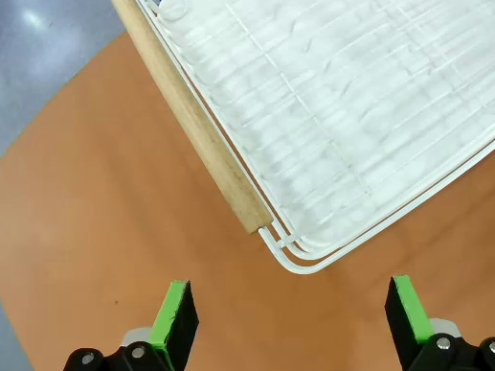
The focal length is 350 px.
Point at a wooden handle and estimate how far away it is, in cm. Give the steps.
Pixel: (183, 110)
Opposite edges: (166, 101), (188, 87)
Size in the image = √((188 - 166)² + (101 - 87)²) = 26 px
Real size ≈ 1.4 cm
Depth = focal length · real size / size in the image = 350 · 1.4 / 26 = 18.8 cm
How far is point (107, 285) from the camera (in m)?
0.314
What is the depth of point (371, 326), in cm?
28.1
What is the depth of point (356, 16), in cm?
31.0
